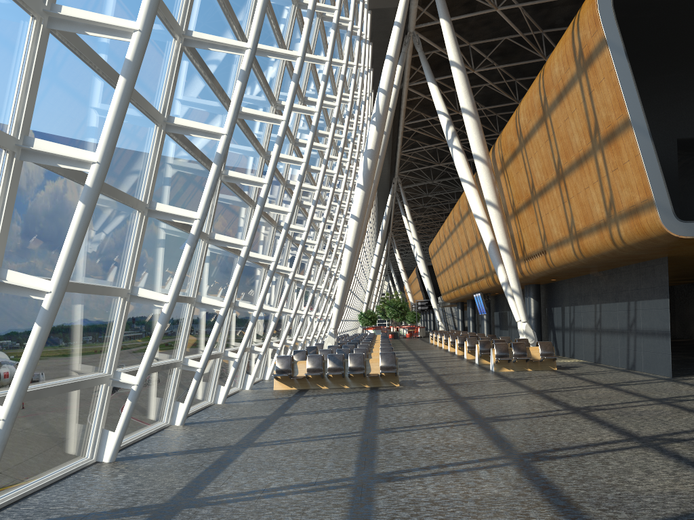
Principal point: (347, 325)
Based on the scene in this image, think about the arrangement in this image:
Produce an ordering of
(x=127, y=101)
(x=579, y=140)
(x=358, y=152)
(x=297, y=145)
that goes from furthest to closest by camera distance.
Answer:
(x=358, y=152), (x=297, y=145), (x=579, y=140), (x=127, y=101)

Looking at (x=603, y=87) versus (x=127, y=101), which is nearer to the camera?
(x=127, y=101)

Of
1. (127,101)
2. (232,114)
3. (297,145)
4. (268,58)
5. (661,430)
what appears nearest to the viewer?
(127,101)

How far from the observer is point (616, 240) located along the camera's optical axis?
1356cm

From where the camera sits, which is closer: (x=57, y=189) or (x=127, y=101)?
(x=127, y=101)

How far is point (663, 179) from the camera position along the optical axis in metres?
11.4

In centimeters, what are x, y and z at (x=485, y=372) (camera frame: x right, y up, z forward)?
(421, -146, 1813)

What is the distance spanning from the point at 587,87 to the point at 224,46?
28.0 ft

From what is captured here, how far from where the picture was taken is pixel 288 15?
1266 centimetres

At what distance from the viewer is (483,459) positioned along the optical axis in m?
7.08

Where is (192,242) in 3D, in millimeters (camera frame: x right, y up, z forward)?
(-1955, 1050, 7577)

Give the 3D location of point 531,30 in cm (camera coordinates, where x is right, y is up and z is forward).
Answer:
(961, 1534, 3108)

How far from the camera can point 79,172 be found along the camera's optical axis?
5911 millimetres

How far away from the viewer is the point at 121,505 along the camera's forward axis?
5.75 m

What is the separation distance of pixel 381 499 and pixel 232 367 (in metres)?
7.96

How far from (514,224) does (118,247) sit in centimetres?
1705

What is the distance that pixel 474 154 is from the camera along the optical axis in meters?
21.5

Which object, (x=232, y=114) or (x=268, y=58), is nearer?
(x=232, y=114)

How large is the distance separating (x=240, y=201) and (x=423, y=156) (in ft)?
143

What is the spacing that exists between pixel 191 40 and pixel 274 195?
24.3 ft

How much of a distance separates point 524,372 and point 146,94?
13.9 m

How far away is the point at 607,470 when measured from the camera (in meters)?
6.36

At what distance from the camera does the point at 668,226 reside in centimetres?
1136
